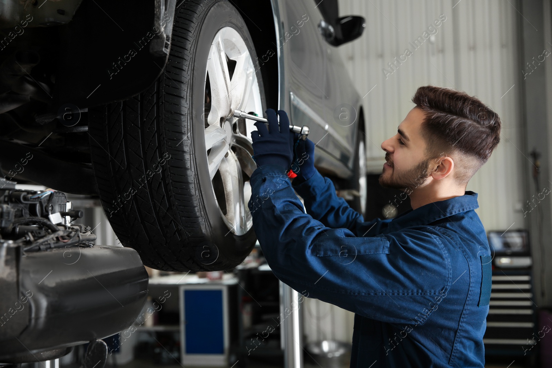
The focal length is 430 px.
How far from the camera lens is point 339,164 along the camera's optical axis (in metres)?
2.00

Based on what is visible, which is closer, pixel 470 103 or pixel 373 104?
pixel 470 103

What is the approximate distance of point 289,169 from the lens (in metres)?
1.01

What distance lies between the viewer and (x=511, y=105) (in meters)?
4.56

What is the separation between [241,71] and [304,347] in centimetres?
378

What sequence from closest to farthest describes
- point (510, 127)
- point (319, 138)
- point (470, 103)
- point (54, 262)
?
point (54, 262), point (470, 103), point (319, 138), point (510, 127)

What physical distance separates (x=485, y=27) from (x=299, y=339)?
4.20m

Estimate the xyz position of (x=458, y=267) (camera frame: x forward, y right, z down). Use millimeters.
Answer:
(891, 376, 173)

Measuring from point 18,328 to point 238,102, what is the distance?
694mm

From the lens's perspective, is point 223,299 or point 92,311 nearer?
point 92,311

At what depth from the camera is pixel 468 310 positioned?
93 cm

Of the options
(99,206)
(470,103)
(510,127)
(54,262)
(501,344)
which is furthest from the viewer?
(510,127)

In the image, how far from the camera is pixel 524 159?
14.7 feet

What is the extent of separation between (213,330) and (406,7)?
394 centimetres

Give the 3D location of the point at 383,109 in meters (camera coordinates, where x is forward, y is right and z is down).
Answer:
(4.72, 1.18, -0.81)

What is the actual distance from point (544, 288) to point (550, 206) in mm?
822

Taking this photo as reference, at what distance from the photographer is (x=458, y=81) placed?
4602 mm

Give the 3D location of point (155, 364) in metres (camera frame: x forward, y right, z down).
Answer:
(3.97, -1.11, 1.65)

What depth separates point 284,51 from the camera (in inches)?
45.3

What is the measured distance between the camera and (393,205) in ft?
14.5

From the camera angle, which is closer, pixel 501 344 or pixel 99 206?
pixel 99 206

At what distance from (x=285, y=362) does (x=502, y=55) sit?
3.80 meters

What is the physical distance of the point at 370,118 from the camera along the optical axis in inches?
187
